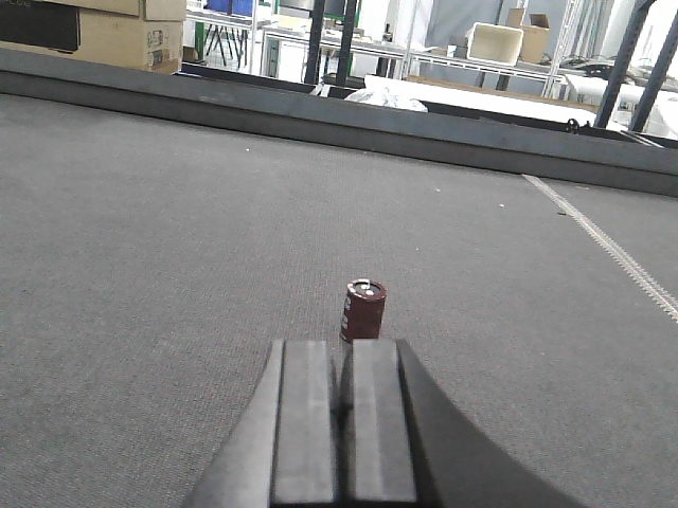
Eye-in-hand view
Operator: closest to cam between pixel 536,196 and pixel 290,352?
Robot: Pixel 290,352.
